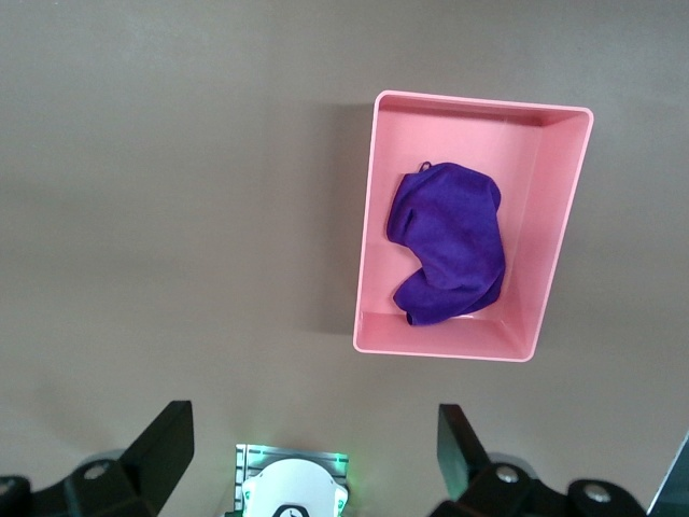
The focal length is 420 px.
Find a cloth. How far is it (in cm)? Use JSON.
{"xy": [452, 242], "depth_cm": 57.4}
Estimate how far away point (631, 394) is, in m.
0.698
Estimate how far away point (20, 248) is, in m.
0.608
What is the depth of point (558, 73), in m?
0.533
